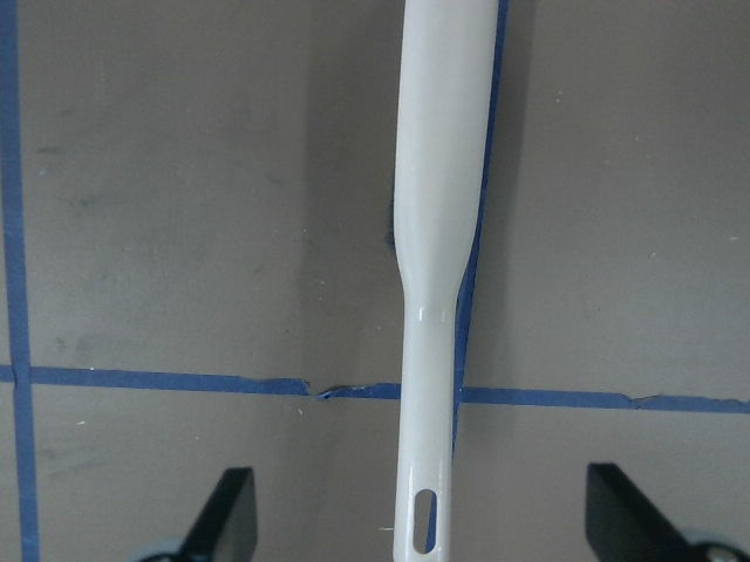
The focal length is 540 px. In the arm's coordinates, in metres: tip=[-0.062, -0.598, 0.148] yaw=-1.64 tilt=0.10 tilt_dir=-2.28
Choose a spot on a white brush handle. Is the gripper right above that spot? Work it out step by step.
White brush handle: pixel (449, 34)
Where the gripper would land: (378, 345)
Offset right in the picture ≈ 0.027 m
Offset up in the picture ≈ 0.148 m
Picture right, in the arm's axes = (cos(yaw), sin(yaw)) = (cos(-1.64), sin(-1.64)) = (-0.069, -0.998)
Picture up, in the arm's axes = (-sin(yaw), cos(yaw)) = (0.998, -0.069)
Move = offset right × picture right + offset up × picture up = 0.027 × (-0.069, -0.998) + 0.148 × (0.998, -0.069) = (0.146, -0.037) m
Target = tip + move = (-0.062, -0.598) + (0.146, -0.037) = (0.084, -0.635) m
Length of the move = √(0.146² + (-0.037)²) = 0.151 m
Lined up (within 0.02 m)? 0.151 ≥ 0.02, so no
